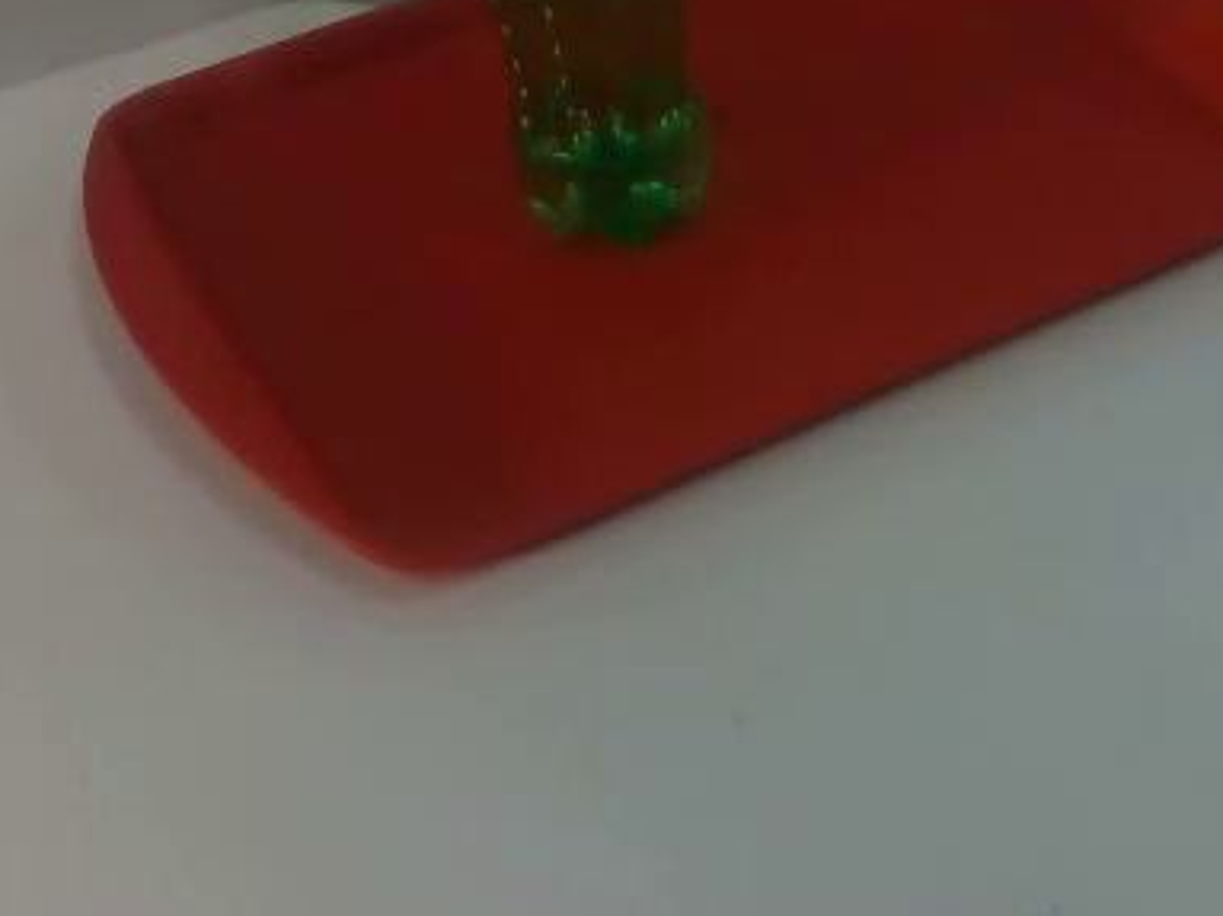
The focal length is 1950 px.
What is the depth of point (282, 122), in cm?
65.7
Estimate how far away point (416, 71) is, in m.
0.675
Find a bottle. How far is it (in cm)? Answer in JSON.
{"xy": [582, 65], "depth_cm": 56.5}
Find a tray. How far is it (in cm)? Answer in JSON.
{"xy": [895, 228], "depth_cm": 61.7}
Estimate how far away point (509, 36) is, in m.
0.567
